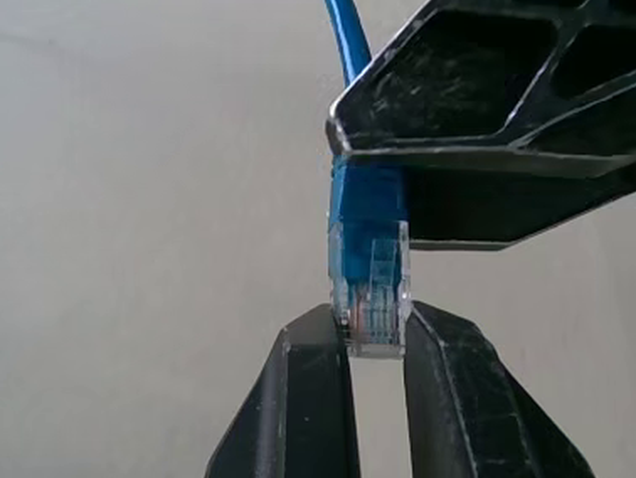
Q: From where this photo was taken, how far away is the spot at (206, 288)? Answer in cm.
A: 18.5 cm
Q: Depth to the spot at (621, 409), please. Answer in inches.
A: 6.6 in
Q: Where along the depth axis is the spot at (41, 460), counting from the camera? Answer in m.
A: 0.144 m
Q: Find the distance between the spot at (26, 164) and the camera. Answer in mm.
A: 212 mm
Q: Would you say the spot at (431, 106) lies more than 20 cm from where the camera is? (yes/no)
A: No
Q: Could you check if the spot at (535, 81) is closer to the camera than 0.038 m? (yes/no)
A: No
